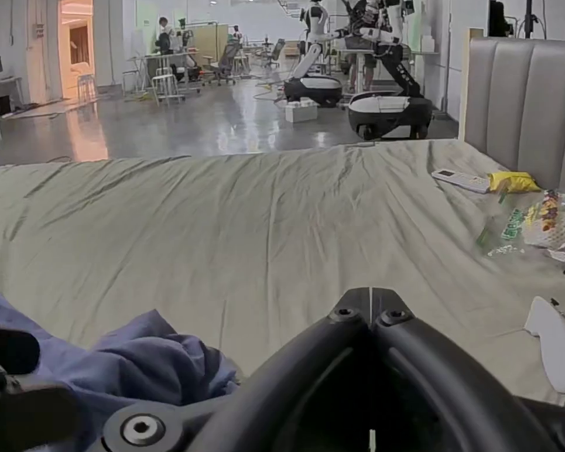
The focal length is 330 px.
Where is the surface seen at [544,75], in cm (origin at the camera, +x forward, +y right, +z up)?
(50.1, 55.6, 30.8)

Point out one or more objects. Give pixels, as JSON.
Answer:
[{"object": "shirt", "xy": [150, 357]}]

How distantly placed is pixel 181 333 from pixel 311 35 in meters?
3.875

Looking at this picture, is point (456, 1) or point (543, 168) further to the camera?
point (456, 1)

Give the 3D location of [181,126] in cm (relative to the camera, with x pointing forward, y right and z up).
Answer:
(370.8, -122.0, 108.3)

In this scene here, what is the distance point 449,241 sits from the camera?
51.3 centimetres

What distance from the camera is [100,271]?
53.7 centimetres

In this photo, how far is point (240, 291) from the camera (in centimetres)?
48.8

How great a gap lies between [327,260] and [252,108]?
4.087 metres

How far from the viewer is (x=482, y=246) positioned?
0.486 m

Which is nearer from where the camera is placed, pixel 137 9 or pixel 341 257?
pixel 341 257

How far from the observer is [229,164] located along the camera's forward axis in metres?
0.946

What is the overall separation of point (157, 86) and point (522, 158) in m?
5.710

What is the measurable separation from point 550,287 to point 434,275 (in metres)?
0.180

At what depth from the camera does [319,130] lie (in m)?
3.063

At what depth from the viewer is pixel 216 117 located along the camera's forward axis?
3990mm

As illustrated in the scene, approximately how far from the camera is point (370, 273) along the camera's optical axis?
1.602 feet

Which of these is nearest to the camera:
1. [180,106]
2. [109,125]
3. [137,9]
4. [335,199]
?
[335,199]
